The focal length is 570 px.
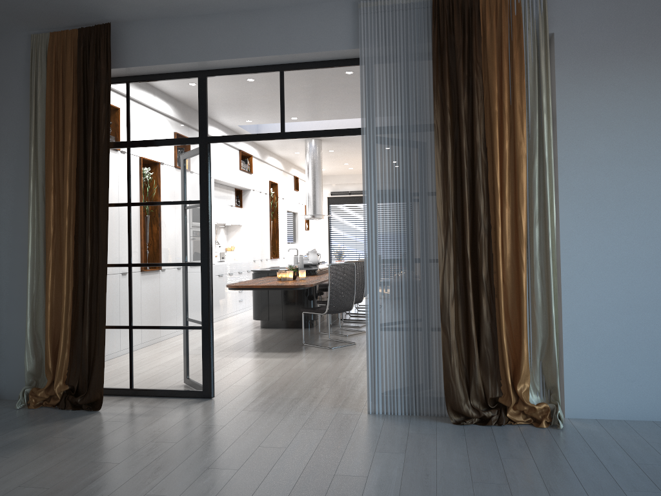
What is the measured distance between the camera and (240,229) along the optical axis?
38.0 ft

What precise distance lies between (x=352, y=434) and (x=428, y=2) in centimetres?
307

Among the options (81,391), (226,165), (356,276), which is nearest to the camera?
(81,391)

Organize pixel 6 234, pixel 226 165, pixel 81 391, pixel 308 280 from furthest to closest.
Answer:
1. pixel 226 165
2. pixel 308 280
3. pixel 6 234
4. pixel 81 391

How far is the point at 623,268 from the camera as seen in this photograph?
393 centimetres

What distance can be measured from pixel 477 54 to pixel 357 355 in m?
3.59

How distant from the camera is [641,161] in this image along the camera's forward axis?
12.9 ft

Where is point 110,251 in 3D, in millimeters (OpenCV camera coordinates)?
(-1870, 158, 4870)

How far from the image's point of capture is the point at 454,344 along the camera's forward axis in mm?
3912

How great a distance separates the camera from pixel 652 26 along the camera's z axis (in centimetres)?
392

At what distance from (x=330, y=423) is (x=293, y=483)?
1.00 metres

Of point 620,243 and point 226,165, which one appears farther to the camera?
point 226,165

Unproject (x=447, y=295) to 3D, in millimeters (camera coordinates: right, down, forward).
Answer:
(800, 429, 3931)

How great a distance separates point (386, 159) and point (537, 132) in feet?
3.49

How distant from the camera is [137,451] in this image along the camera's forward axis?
350cm

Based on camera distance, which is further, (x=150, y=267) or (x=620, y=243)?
(x=150, y=267)

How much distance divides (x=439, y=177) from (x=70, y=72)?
122 inches

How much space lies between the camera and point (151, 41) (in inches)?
181

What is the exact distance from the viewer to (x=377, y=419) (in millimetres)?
4037

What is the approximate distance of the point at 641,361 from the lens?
12.8 feet

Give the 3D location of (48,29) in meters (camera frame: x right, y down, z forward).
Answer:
(-2.35, -1.69, 4.76)

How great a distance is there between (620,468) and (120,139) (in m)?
4.32
